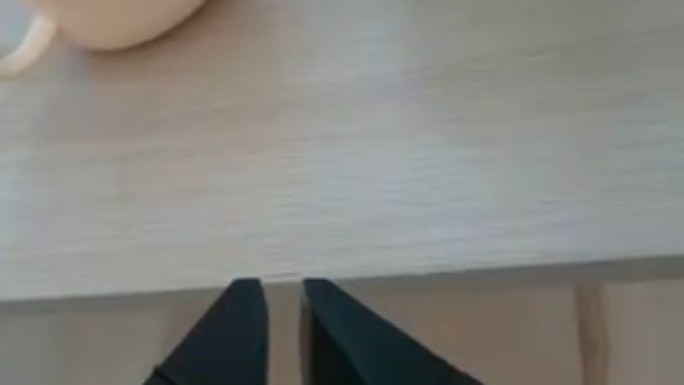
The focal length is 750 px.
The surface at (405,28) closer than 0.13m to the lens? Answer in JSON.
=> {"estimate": false}
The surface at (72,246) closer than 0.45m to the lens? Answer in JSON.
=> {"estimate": true}
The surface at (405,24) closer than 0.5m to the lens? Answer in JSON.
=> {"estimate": true}
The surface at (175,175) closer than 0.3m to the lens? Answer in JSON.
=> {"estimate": true}
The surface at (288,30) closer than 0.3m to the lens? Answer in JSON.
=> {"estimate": true}
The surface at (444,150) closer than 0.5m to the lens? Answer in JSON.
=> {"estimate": true}
